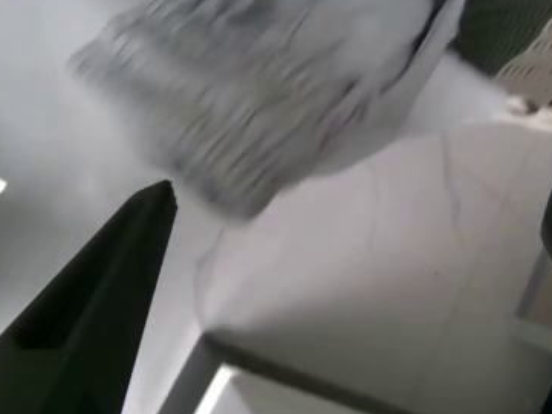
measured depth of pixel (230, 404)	0.553 m
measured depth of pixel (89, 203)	0.592 m
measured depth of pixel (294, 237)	0.701 m
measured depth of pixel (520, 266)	0.899 m
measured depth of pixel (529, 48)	0.424 m
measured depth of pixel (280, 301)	0.709 m
